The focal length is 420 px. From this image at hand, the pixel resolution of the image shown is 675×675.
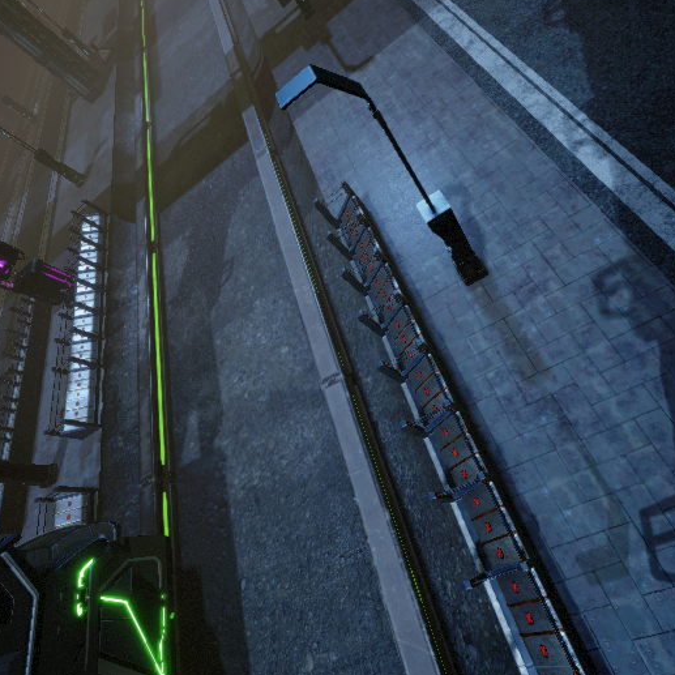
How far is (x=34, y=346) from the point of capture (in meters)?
17.5

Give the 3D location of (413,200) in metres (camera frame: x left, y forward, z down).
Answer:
(-1.91, 10.40, -3.50)

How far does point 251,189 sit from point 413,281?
9.31 metres

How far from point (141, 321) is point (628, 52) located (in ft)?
53.0

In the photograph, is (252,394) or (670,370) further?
(252,394)

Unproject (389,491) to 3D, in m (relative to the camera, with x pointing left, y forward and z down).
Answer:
(-1.11, 9.33, 3.28)

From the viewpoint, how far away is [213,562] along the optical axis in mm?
11294

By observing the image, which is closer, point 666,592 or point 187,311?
point 666,592

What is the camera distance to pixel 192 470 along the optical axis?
12.7m

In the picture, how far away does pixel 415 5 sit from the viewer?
12.9 metres

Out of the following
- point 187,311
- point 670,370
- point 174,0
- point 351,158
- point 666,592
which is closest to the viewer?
point 666,592

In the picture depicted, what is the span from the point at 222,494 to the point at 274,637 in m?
3.59

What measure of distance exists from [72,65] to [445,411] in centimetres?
3191

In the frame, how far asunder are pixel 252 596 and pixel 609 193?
38.6ft

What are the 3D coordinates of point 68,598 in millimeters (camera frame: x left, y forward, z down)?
(5074, 8140, 4876)

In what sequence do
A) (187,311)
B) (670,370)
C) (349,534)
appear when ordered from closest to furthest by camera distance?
(670,370), (349,534), (187,311)

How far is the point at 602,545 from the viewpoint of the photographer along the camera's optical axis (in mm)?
6571

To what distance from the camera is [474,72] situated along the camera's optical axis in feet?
35.2

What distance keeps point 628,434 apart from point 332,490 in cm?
618

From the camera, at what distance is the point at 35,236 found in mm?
23263

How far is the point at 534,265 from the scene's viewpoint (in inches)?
329

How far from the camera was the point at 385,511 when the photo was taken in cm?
871

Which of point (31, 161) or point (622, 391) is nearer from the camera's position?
point (622, 391)
